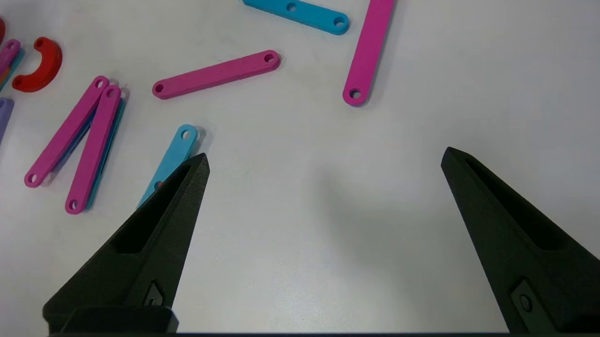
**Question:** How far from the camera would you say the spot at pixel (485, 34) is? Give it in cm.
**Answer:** 24.7

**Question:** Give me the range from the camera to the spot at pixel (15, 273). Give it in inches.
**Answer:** 11.2

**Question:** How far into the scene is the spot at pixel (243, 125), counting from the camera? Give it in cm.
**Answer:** 27.2

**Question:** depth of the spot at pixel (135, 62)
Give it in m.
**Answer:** 0.319

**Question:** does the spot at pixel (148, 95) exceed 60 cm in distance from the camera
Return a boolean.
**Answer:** False

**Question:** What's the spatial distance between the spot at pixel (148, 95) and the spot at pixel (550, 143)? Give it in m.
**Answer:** 0.348

